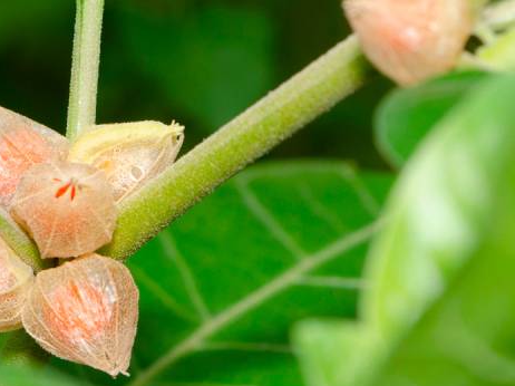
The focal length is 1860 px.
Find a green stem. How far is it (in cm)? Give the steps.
Location: (239, 146)
Endpoints: (100, 251), (361, 55)
Apparent span = sqrt((361 - 100)**2 + (251 - 55)**2) = 326 px
Physical span ~ 4.4 cm
Depth = focal length * physical span / apparent span = 1860 * 4.4 / 326 = 25.1 cm
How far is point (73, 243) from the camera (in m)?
0.257
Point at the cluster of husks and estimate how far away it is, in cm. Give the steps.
Location: (58, 230)
Endpoints: (16, 328), (94, 127)
Apparent span = sqrt((94 - 16)**2 + (328 - 127)**2) = 216 px
Physical span ~ 3.0 cm
Depth = focal length * physical span / apparent span = 1860 * 3.0 / 216 = 25.8 cm
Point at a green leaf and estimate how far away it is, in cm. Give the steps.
Location: (418, 113)
Endpoints: (378, 145), (479, 71)
Apparent span = sqrt((479 - 378)**2 + (145 - 71)**2) = 125 px
Physical span ~ 1.5 cm
Depth = focal length * physical span / apparent span = 1860 * 1.5 / 125 = 22.3 cm
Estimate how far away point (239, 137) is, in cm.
24.9
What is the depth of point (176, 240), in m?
0.345
